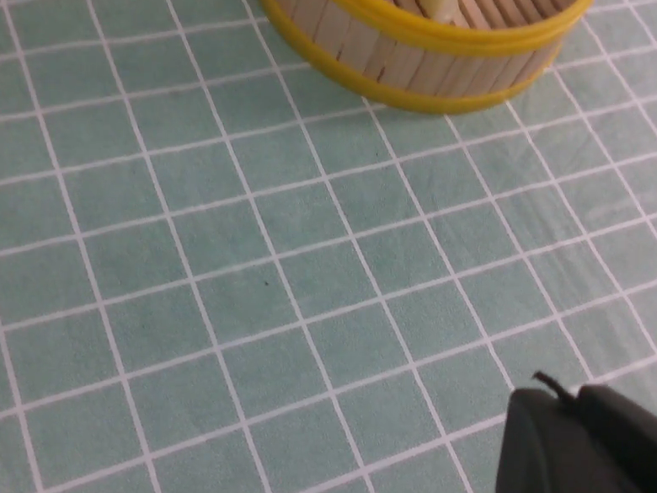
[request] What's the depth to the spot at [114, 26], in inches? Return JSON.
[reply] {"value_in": 18.3}
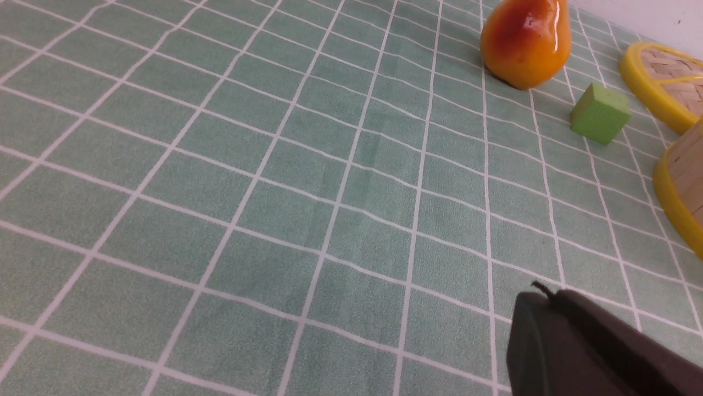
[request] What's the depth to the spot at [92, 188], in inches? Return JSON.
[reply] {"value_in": 9.5}
